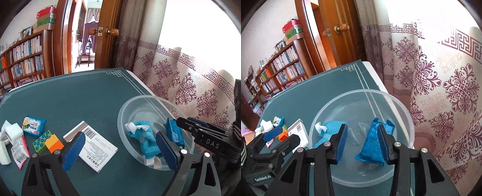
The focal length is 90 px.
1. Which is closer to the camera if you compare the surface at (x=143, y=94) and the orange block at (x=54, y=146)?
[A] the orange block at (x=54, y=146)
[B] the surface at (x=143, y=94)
[A]
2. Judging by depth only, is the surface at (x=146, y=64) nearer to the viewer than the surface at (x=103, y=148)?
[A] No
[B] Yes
[A]
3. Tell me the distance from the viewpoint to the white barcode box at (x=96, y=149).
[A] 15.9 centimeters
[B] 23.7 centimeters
[A]
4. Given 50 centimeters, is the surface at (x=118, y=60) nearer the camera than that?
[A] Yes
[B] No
[B]
